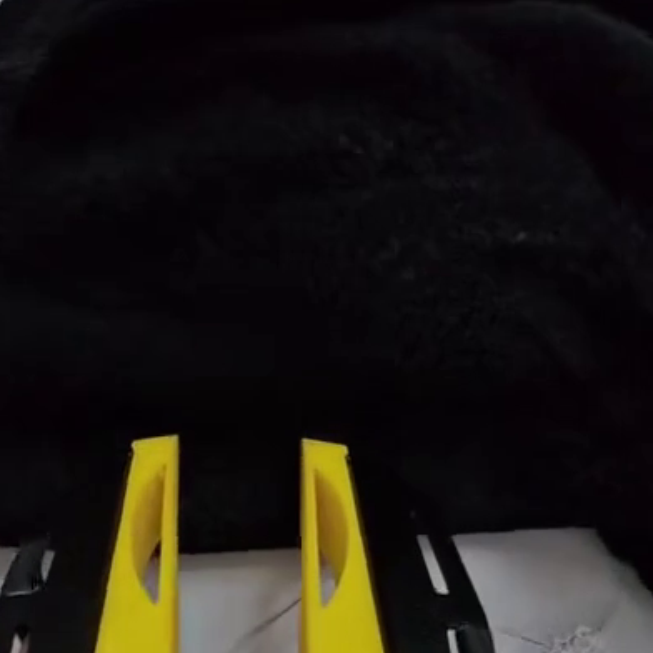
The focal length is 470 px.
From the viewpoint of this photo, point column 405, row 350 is 14.3 cm away.
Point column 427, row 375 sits 14.4 cm from the camera.
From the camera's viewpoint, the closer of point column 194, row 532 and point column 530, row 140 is point column 194, row 532.
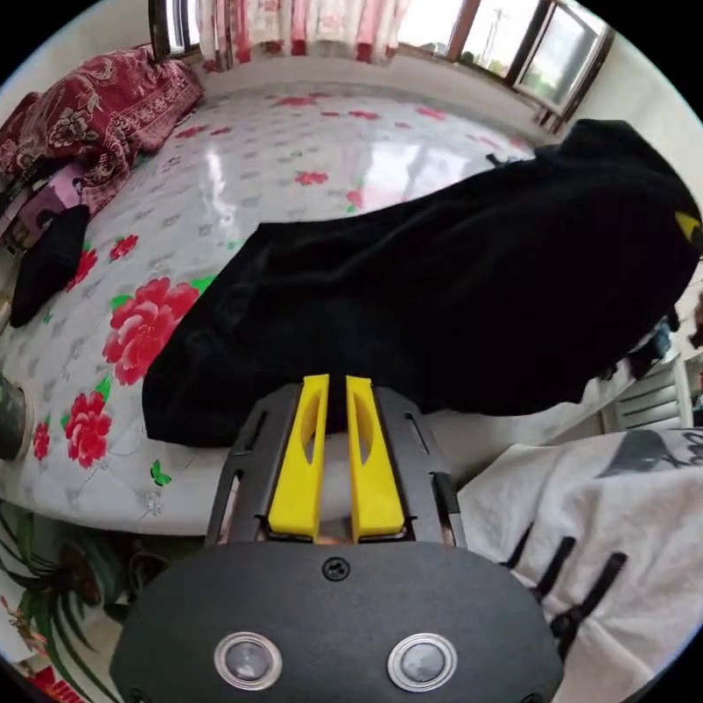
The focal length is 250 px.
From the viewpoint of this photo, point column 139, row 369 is 26.0 cm away.
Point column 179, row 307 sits 30.3 cm from the camera.
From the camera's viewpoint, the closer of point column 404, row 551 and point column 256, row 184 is point column 404, row 551.
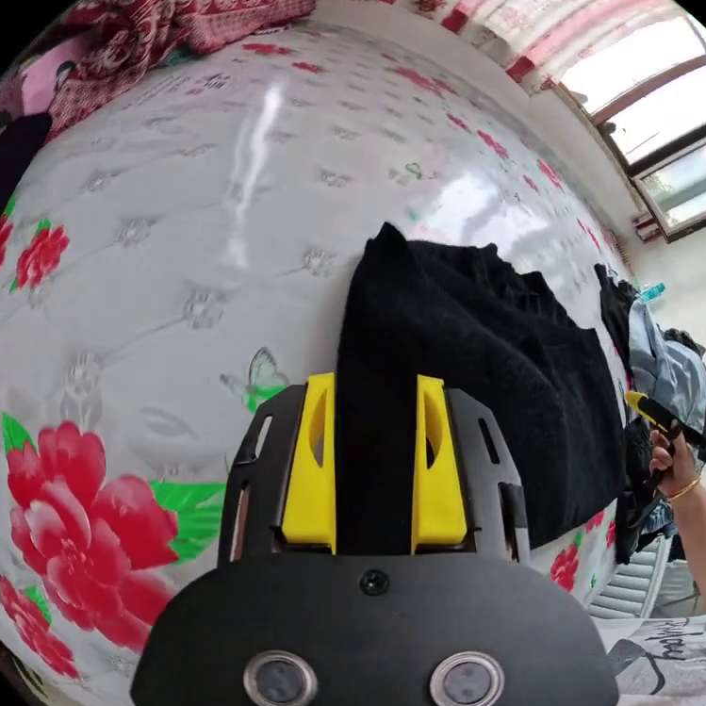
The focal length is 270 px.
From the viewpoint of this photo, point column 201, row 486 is 14.3 cm away.
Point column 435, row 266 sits 26.9 cm from the camera.
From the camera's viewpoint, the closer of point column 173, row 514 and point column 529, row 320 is point column 173, row 514.
